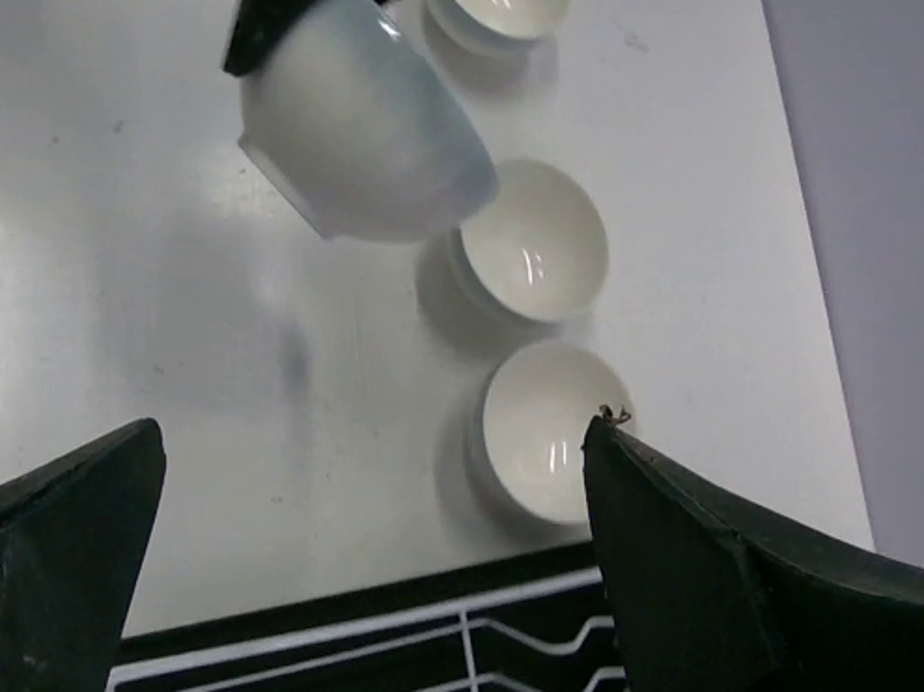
open gripper how much for the white bowl at (357, 133)? Use a full sentence. In reality, the white bowl at (357, 133) is 0.089m wide.
Tell me how far it is between the dish rack at (462, 683) and the white bowl at (357, 133). Use a full sentence. The direct distance between the dish rack at (462, 683) and the white bowl at (357, 133) works out to 0.313m.
